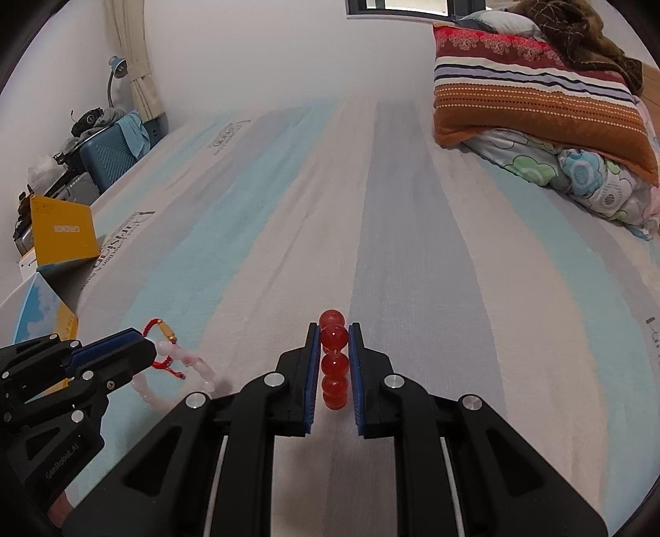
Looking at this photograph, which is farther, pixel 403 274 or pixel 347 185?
pixel 347 185

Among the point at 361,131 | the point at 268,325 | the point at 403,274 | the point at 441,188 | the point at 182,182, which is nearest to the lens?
the point at 268,325

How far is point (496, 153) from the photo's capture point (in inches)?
20.40

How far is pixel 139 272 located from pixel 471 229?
0.528m

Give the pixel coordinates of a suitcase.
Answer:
(111, 153)

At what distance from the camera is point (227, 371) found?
207 mm

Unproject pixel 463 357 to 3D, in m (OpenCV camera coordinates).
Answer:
(0.117, 0.082, 0.205)

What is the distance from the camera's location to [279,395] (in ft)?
0.242

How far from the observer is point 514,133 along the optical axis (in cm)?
45.0

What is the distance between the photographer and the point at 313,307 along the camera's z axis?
26.0cm

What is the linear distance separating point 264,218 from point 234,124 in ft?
2.352

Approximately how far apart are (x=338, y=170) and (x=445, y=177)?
22.6cm

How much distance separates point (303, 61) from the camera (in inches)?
30.13

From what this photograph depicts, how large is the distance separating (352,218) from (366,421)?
1.097 ft

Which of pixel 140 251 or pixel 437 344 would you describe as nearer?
pixel 437 344

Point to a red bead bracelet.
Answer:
(334,364)

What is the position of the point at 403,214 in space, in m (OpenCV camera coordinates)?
(0.103, -0.084, 0.378)

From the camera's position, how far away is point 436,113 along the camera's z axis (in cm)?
55.9

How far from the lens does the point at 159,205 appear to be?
1.614 ft
